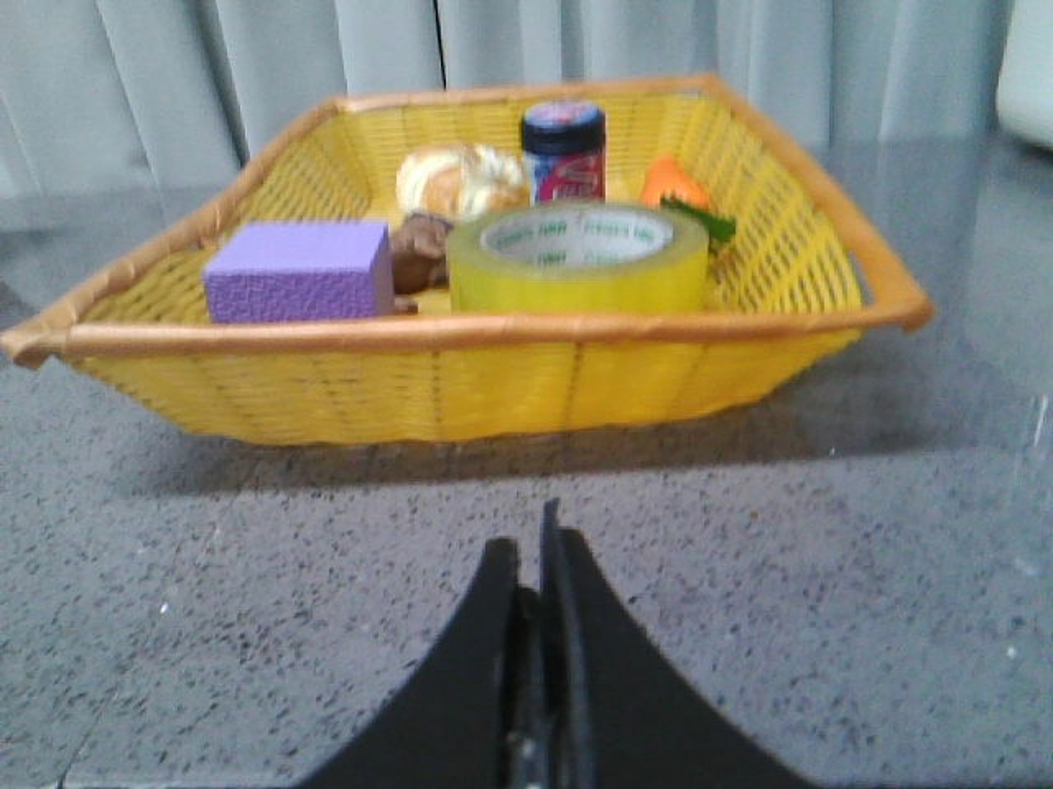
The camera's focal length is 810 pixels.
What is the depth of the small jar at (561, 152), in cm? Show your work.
Physical size ≈ 4.4 cm
Opposite edges: (524, 152), (604, 152)
Size in pixels = 604 − 524 = 80 px
Distance from the camera = focal length × physical size / size in pixels = 810 × 4.4 / 80 = 44.6 cm
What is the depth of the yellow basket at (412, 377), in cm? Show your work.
Physical size ≈ 29.0 cm
Opposite edges: (68, 292), (878, 235)
Size in pixels = √((878 − 68)² + (292 − 235)²) = 812 px
Distance from the camera = focal length × physical size / size in pixels = 810 × 29.0 / 812 = 28.9 cm
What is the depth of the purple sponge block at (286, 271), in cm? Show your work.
Physical size ≈ 7.1 cm
Opposite edges: (203, 273), (390, 269)
Size in pixels = √((390 − 203)² + (273 − 269)²) = 187 px
Distance from the camera = focal length × physical size / size in pixels = 810 × 7.1 / 187 = 30.8 cm
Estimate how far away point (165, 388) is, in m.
0.281
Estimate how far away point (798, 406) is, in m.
0.311
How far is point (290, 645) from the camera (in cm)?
22.1
